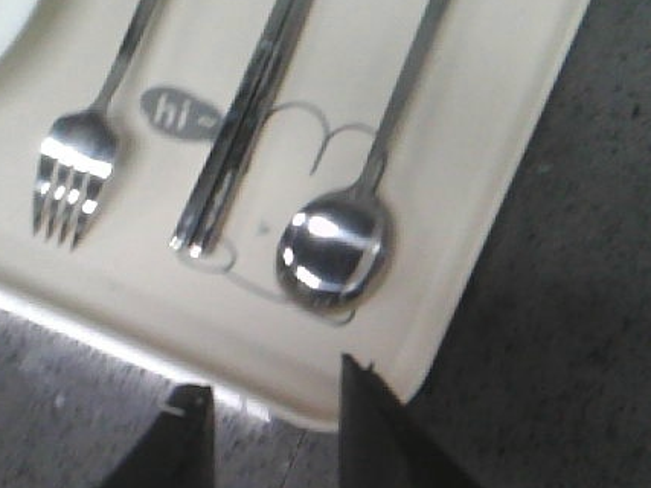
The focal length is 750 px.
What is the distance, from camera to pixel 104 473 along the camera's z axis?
263 millimetres

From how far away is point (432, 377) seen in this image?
0.269m

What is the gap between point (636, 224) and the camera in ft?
0.894

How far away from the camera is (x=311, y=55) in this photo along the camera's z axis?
26.7 centimetres

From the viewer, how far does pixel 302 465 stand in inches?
10.49

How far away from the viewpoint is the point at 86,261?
262 millimetres

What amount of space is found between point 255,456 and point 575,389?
0.114 m

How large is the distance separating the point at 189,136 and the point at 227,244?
4.1 centimetres

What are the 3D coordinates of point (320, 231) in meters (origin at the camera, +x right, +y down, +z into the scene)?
(-0.002, -0.005, 0.264)

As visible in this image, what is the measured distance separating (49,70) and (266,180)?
8.6 cm

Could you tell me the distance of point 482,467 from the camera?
0.269 m

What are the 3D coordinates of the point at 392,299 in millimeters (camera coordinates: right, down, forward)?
(23, 20, 267)

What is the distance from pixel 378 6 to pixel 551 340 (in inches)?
5.19

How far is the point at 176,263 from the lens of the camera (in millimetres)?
263

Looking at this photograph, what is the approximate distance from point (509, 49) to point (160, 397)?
0.174 metres

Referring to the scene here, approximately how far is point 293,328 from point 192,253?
0.044 m

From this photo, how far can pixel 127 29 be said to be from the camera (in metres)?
0.261

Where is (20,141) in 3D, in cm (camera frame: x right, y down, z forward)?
(-10.8, -3.7, 26.0)
